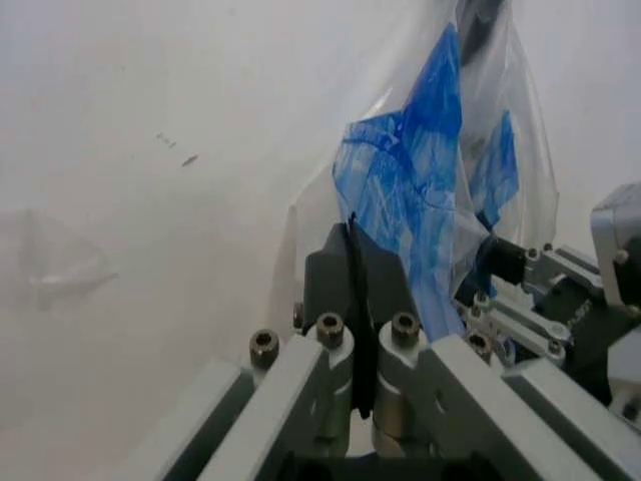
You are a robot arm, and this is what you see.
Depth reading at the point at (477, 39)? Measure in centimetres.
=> approximately 28.1 cm
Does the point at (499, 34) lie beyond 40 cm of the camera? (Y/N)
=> N
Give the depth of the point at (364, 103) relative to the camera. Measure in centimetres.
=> approximately 28.5 cm
